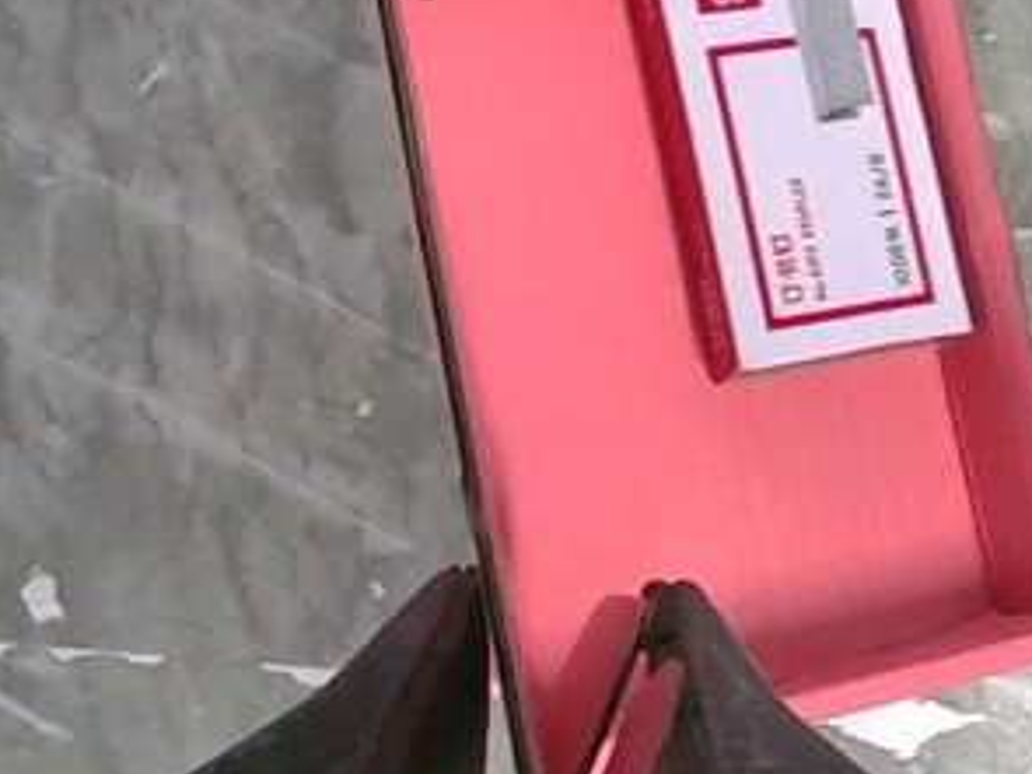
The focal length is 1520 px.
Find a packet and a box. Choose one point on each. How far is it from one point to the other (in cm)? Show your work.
Packet: pixel (802, 141), depth ≈ 22.7 cm
Box: pixel (585, 281), depth ≈ 23.1 cm
Gap in the image plane ≈ 3.9 cm
Depth gap = 23.1 - 22.7 = 0.4 cm
Distance = sqrt(gap in the image plane^2 + depth gap^2) = sqrt(3.9^2 + 0.4^2) = 3.9 cm
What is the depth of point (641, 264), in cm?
23.3
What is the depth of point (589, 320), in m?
0.231
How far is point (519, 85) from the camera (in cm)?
23.1
